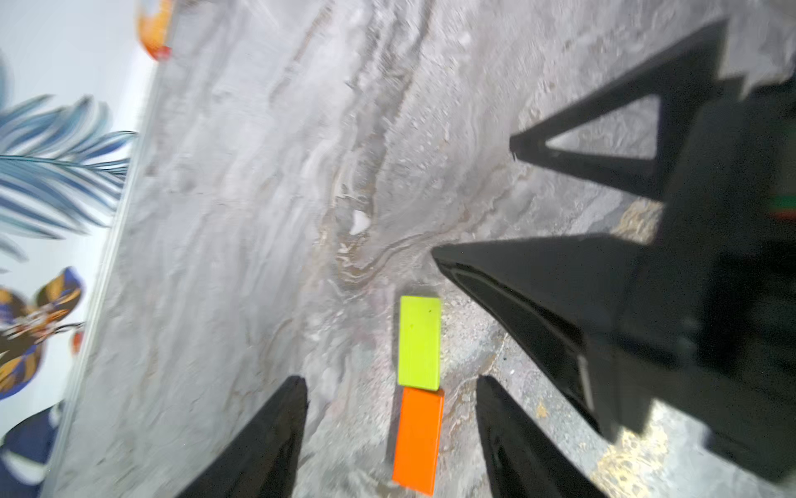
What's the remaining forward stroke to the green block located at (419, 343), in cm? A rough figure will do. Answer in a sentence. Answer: The forward distance from the fingertips along the gripper's axis to the green block located at (419, 343) is 8cm.
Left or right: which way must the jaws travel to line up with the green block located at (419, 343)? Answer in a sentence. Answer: The green block located at (419, 343) lies to the gripper's right.
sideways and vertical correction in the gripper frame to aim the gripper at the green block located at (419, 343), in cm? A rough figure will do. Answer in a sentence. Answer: In gripper coordinates, pointing the fingers straight at the green block located at (419, 343) calls for a shift of 2cm right and 7cm down.
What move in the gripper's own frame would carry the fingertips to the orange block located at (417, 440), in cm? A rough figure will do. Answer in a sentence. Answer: The three-part move needed to put the fingertips on the orange block located at (417, 440) is 2cm right, 12cm down and 5cm forward.
